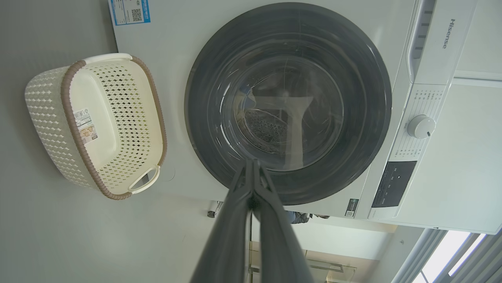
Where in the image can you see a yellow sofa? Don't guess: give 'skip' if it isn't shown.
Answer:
skip
Give a pixel on the dark control panel, and its distance along the optical axis in centimeters. Don't guess: give 'skip' if it isn't shown.
Answer:
(393, 184), 46 cm
